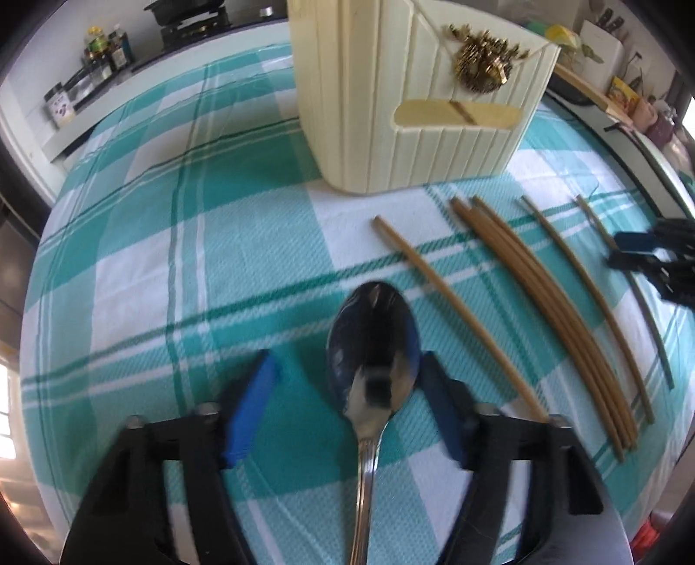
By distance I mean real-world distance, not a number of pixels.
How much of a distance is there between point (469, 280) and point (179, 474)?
190 mm

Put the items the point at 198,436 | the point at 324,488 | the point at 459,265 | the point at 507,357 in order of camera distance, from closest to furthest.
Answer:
the point at 198,436, the point at 324,488, the point at 507,357, the point at 459,265

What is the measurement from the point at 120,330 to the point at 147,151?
211 millimetres

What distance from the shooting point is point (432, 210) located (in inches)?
6.39

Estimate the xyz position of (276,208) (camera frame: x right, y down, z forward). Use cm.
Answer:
(-4.4, -5.0, 16.2)

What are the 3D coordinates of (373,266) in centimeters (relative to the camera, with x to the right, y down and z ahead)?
(1.5, -1.2, 14.4)

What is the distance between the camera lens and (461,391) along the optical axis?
0.269ft

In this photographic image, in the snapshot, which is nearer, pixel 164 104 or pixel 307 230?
pixel 307 230

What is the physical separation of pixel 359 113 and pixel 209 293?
0.408ft

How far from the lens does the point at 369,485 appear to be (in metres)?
0.094

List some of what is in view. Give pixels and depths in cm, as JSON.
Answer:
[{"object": "checked cloth", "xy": [173, 270], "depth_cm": 14.3}]

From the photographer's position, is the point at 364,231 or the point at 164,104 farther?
the point at 164,104

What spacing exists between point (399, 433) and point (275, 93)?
1.116 ft

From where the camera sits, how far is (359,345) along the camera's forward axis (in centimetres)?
10.1

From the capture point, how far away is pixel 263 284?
0.139 meters

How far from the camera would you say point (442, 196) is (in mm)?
168

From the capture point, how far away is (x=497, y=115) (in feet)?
0.403

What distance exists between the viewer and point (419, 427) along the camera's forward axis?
0.355ft
